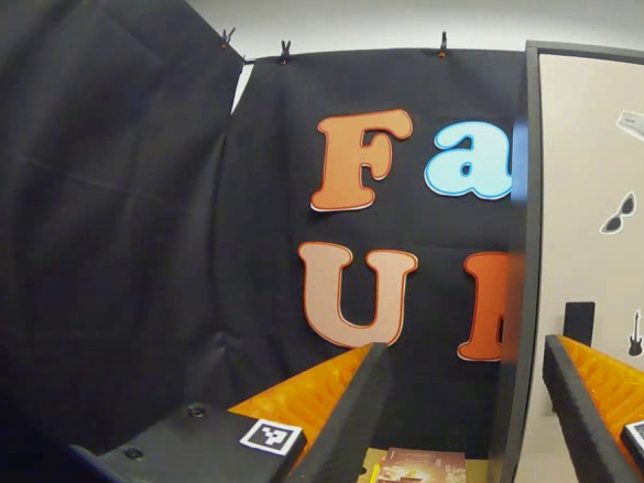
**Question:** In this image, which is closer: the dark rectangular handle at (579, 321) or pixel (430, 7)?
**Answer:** Of the dark rectangular handle at (579, 321) and pixel (430, 7), the lower depth value goes to the dark rectangular handle at (579, 321).

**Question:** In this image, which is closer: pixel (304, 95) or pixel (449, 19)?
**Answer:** Of pixel (304, 95) and pixel (449, 19), the lower depth value goes to pixel (304, 95).

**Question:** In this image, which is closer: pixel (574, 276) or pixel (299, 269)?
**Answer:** Of pixel (574, 276) and pixel (299, 269), the lower depth value goes to pixel (574, 276).

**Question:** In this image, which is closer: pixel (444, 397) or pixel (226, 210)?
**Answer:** Of pixel (444, 397) and pixel (226, 210), the lower depth value goes to pixel (444, 397).

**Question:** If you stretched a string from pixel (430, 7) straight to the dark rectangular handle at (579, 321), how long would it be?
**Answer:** From pixel (430, 7) to the dark rectangular handle at (579, 321) it is 81.9 inches.

